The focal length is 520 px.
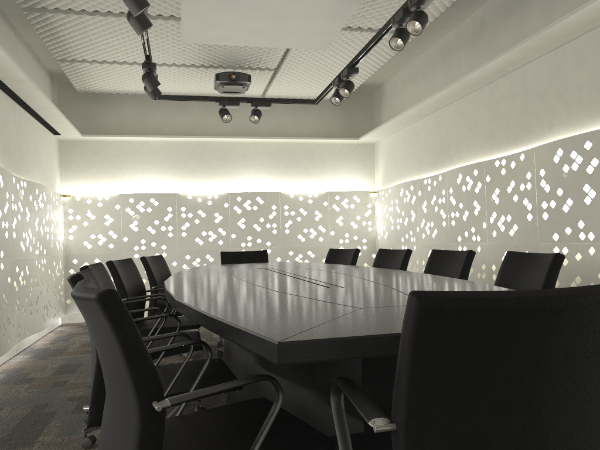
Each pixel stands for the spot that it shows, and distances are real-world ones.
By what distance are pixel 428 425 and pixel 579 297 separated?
0.29 meters

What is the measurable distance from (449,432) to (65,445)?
197 centimetres

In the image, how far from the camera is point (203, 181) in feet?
20.0

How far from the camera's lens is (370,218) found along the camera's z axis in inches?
252

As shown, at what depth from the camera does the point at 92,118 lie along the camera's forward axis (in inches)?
230

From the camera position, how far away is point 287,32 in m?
3.30

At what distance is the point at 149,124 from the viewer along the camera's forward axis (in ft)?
19.6

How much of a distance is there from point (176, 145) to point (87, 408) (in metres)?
4.03

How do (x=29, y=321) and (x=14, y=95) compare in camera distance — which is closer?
(x=14, y=95)

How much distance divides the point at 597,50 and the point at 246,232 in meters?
3.98

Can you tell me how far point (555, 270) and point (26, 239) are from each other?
3912mm

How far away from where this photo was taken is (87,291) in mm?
1014

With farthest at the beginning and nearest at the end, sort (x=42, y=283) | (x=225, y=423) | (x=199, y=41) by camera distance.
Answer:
(x=42, y=283), (x=199, y=41), (x=225, y=423)

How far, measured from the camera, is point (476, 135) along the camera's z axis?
4.31 meters

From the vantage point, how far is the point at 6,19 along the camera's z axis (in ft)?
13.4

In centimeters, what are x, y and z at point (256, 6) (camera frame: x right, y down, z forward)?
(-25, -123, 292)

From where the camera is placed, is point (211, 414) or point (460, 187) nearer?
point (211, 414)

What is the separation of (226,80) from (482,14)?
2.23m

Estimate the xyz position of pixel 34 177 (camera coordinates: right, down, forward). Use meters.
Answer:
(-2.43, -0.44, 4.75)

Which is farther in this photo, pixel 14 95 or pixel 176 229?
pixel 176 229

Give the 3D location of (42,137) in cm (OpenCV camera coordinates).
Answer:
(-251, -85, 507)

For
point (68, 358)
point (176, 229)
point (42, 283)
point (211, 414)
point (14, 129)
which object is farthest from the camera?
point (176, 229)

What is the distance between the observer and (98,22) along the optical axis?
385cm
